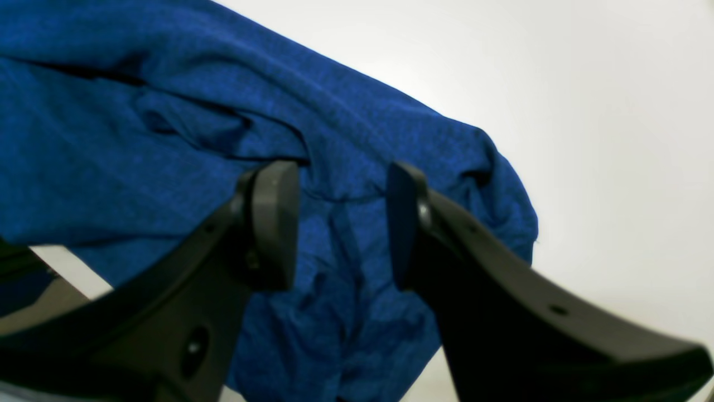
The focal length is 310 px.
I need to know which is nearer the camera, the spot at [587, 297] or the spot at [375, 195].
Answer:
spot at [375, 195]
